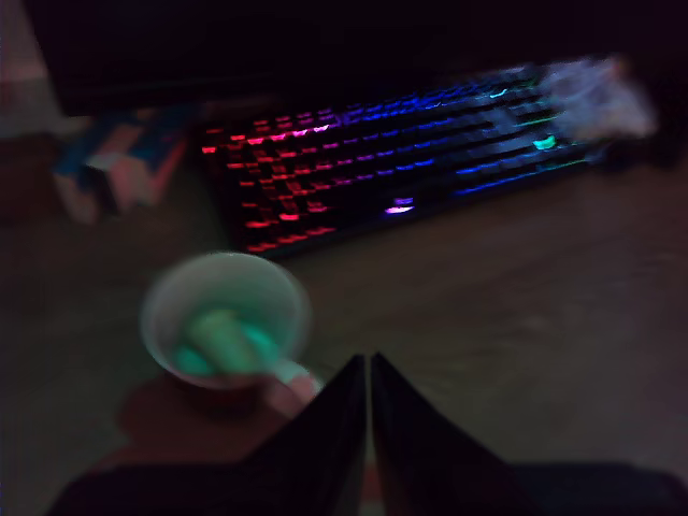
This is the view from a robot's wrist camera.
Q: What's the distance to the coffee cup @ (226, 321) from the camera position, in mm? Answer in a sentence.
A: The camera sees the coffee cup @ (226, 321) at a depth of 303 mm.
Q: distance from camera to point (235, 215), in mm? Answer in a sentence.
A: Point (235, 215) is at a depth of 355 mm.
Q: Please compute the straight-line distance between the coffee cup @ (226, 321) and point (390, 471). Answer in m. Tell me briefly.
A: Straight-line distance, the coffee cup @ (226, 321) to point (390, 471): 0.228 m.
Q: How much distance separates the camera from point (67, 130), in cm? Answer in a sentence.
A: From the viewpoint of this photo, point (67, 130) is 35.3 cm away.
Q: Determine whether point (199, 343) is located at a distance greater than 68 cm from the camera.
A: no
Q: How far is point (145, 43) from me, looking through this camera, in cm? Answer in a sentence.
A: From the viewpoint of this photo, point (145, 43) is 26.6 cm away.
